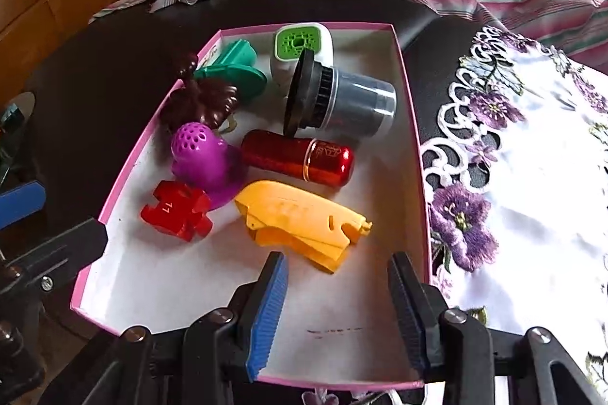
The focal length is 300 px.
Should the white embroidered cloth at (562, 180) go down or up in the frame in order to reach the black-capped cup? up
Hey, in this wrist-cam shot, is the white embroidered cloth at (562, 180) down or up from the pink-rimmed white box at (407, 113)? down
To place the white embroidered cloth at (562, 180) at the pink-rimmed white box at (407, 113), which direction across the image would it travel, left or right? left
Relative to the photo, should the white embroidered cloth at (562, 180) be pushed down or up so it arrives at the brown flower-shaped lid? up
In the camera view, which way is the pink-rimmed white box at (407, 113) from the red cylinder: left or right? right
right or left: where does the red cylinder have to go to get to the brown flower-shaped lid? left
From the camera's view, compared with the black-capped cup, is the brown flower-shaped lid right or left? left
